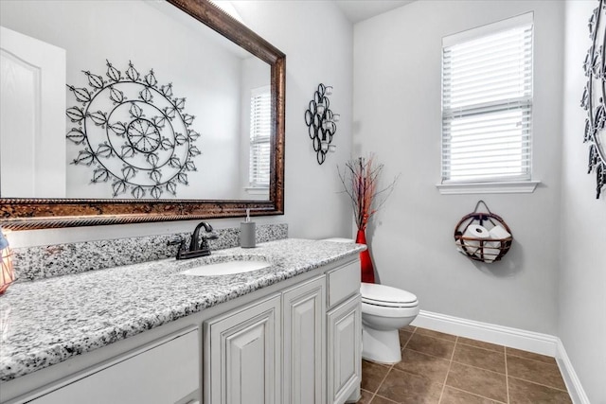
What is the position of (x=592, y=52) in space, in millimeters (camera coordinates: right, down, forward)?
(1323, -684, 1364)

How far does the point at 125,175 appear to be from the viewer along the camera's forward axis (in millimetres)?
1165

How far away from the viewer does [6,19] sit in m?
0.87

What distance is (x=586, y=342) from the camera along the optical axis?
1.45 metres

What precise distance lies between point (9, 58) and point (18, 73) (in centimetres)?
4

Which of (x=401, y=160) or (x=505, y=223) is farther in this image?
(x=401, y=160)

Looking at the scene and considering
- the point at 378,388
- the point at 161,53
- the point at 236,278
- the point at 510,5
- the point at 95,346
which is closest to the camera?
the point at 95,346

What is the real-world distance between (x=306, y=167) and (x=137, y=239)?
1349 mm

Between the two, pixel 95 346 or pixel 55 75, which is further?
pixel 55 75

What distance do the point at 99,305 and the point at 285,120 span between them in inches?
63.1

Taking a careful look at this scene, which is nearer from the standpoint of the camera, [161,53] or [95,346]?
[95,346]

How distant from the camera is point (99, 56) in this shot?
1.08 meters

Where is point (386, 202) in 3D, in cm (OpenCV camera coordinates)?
(76, 0, 270)

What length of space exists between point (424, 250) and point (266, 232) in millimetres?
1457

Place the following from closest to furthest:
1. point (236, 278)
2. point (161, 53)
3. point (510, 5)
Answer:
1. point (236, 278)
2. point (161, 53)
3. point (510, 5)

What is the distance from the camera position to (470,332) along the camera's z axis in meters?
2.34

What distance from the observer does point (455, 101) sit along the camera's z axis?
2.42 m

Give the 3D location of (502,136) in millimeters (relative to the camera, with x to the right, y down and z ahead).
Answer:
(1491, -489, 2230)

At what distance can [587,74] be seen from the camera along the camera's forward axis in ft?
4.74

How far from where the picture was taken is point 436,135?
2.46m

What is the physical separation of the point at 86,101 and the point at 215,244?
0.80 meters

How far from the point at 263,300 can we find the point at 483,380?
1656 millimetres

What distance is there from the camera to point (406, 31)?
262 cm
